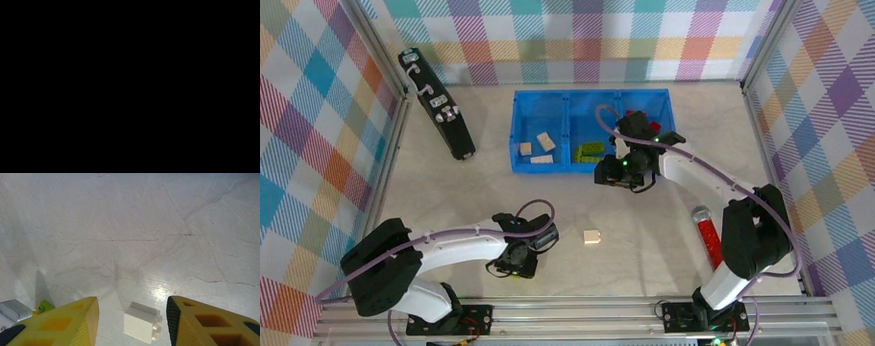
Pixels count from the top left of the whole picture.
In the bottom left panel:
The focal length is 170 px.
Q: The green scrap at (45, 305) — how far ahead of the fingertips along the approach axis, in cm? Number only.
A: 16.2
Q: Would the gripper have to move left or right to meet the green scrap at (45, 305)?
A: left
